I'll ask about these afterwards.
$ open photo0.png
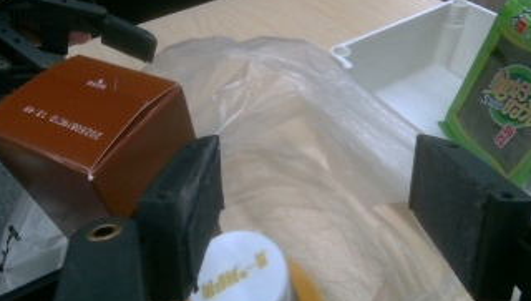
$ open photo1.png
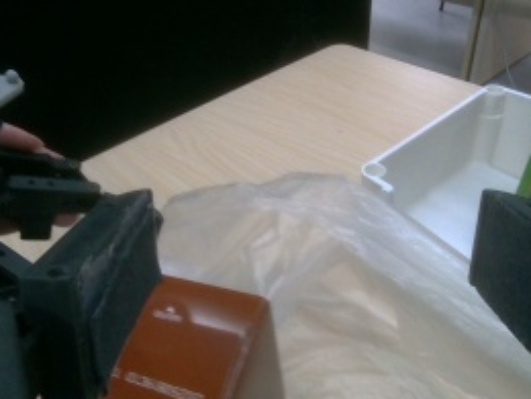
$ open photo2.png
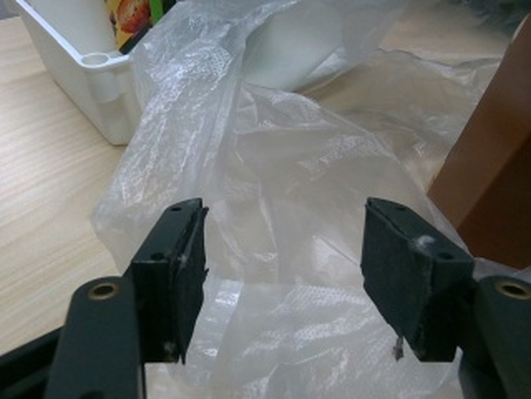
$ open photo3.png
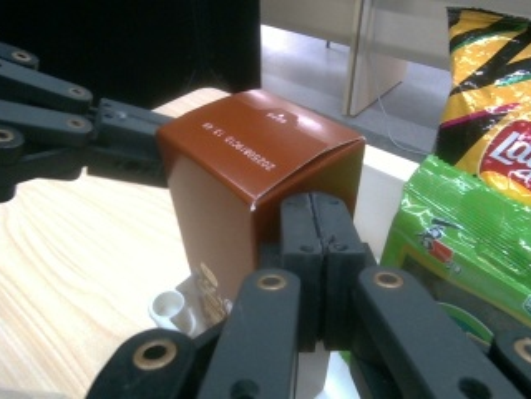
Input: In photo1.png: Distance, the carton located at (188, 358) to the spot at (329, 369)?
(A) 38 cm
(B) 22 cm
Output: B
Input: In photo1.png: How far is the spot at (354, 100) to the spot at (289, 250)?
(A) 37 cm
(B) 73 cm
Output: A
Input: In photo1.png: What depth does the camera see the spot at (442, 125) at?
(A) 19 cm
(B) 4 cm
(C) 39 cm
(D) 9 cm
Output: C
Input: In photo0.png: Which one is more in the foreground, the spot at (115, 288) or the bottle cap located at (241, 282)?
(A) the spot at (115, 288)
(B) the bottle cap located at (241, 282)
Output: A
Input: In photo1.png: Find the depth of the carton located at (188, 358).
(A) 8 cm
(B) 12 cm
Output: B
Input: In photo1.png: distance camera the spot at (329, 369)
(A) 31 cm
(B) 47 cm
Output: A
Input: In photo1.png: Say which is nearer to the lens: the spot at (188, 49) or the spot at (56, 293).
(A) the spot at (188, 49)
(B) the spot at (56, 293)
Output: B
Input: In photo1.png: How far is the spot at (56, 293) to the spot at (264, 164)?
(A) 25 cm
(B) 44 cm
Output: B
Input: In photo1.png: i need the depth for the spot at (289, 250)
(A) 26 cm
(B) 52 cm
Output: A
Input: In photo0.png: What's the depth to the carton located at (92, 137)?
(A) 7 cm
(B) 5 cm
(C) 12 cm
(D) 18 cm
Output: C
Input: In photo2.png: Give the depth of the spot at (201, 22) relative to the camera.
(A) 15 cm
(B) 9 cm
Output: A
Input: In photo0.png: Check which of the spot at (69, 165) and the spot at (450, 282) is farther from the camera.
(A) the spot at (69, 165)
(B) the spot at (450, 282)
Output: B
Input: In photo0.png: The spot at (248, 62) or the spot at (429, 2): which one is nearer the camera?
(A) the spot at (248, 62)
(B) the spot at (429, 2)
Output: A
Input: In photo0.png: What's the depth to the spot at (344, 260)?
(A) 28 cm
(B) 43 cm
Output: A
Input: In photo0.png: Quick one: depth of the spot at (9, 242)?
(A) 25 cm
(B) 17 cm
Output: A
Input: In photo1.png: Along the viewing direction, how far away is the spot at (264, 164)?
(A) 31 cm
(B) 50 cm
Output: B
